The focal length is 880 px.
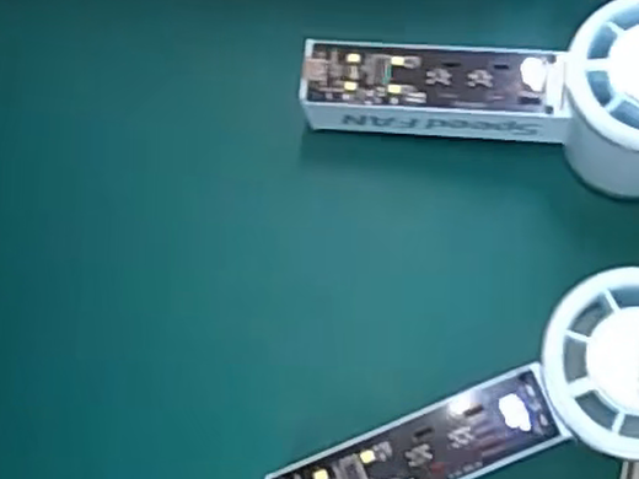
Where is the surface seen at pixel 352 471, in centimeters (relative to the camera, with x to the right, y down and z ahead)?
(1.1, 7.5, 28.3)

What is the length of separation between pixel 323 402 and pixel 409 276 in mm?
64

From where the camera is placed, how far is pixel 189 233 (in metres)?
0.373

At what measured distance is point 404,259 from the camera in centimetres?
36.2

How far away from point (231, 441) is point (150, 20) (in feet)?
0.588

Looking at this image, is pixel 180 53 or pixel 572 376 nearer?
pixel 572 376

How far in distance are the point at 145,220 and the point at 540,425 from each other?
0.184 metres

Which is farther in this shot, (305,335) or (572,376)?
(305,335)

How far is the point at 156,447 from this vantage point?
0.371m

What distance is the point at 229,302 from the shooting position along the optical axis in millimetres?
374

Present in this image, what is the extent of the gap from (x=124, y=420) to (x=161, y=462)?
0.023 m

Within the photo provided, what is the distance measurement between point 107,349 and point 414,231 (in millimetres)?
137

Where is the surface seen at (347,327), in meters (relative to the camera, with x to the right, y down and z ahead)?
(0.012, 0.037, 0.371)

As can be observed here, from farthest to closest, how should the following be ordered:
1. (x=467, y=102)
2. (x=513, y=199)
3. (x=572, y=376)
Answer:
(x=513, y=199) > (x=467, y=102) > (x=572, y=376)

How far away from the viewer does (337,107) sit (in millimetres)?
324

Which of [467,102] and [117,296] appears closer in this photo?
[467,102]

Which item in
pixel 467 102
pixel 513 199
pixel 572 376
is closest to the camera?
pixel 572 376

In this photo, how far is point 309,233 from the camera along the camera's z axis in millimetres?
369

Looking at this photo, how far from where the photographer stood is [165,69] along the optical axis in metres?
0.375

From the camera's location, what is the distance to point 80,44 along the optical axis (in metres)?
0.374

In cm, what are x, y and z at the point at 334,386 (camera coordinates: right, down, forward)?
(0.7, 6.2, 37.1)

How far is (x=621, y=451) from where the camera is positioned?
258 mm

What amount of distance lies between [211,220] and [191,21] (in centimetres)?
8.4
